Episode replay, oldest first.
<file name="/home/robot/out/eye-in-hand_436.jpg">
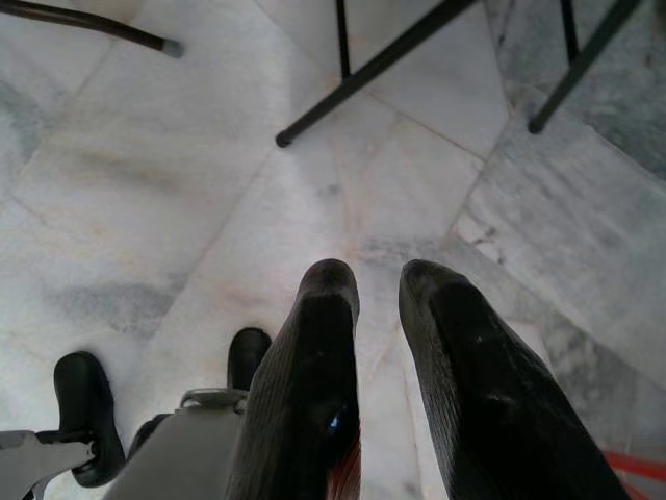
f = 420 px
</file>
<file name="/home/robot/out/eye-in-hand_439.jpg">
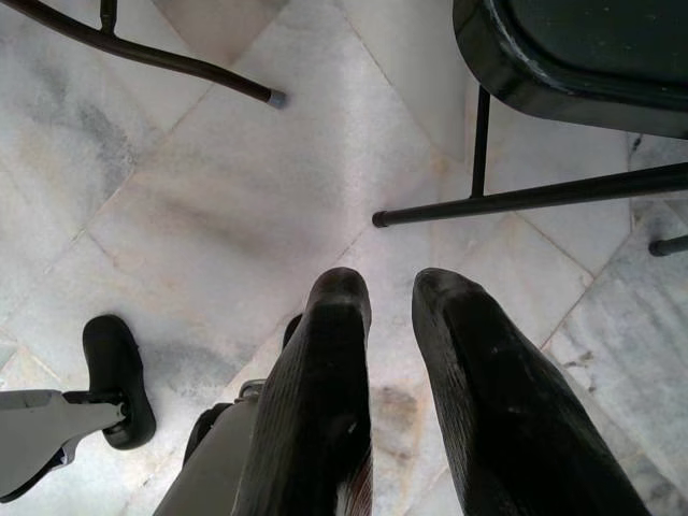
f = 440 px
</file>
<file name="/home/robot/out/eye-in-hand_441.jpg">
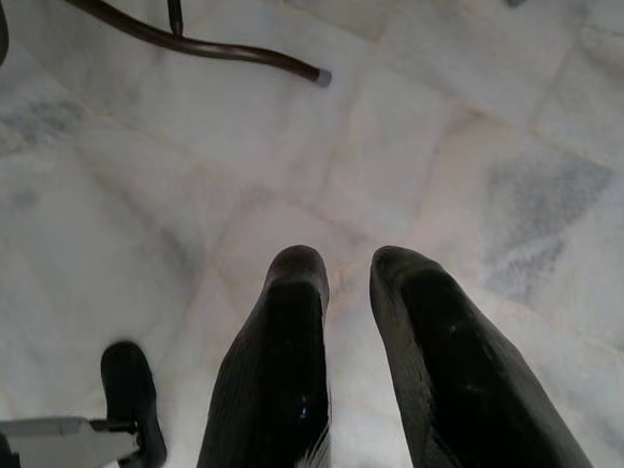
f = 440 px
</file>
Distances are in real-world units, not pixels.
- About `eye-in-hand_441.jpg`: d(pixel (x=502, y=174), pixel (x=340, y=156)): 248 mm
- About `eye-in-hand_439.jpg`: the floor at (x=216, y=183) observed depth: 649 mm
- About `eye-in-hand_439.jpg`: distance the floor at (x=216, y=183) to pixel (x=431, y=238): 333 mm
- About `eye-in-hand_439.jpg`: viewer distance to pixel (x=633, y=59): 220 mm
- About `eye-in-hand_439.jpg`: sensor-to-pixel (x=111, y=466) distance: 631 mm
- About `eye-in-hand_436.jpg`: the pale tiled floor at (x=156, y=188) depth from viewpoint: 667 mm
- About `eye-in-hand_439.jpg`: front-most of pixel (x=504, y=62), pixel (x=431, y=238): pixel (x=504, y=62)
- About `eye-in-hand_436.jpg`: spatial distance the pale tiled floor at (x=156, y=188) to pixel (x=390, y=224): 379 mm
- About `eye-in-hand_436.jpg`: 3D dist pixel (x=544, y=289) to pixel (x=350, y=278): 692 mm
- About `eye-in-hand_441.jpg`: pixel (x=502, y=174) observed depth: 668 mm
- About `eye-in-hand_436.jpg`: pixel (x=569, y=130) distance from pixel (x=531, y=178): 111 mm
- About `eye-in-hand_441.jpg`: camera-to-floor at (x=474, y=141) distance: 675 mm
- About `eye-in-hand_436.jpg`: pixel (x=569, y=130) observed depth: 714 mm
